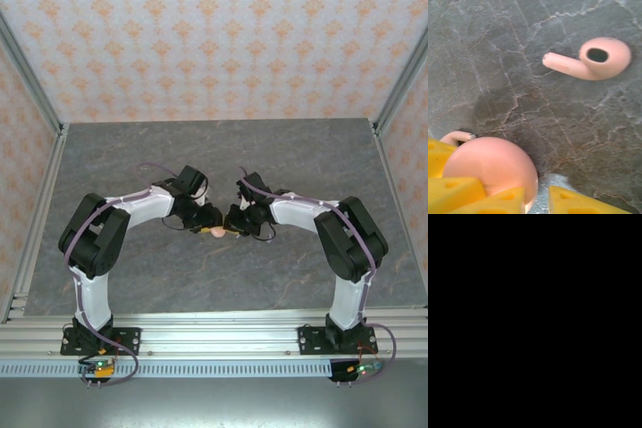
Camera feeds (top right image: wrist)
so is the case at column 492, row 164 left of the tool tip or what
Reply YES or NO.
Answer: YES
